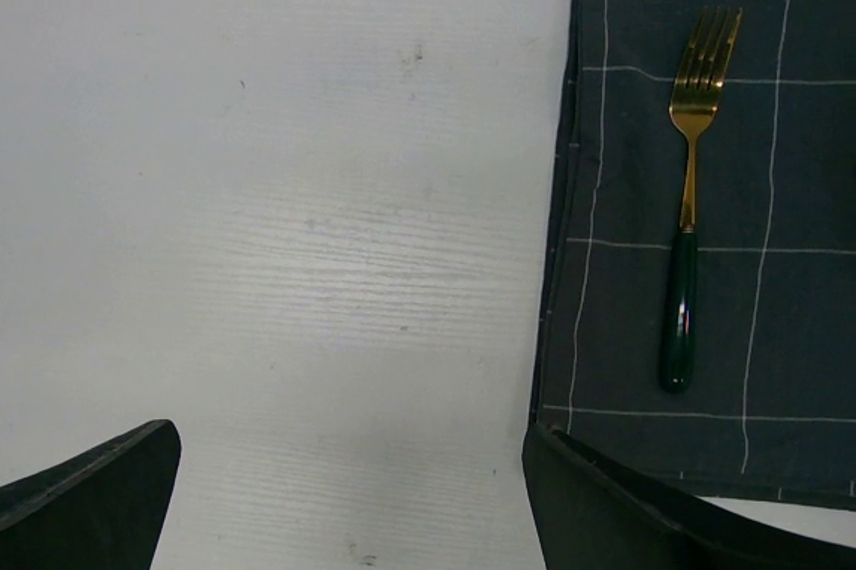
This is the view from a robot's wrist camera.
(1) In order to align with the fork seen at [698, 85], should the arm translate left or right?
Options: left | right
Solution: right
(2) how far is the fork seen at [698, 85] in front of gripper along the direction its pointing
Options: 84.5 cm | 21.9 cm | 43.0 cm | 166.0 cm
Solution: 21.9 cm
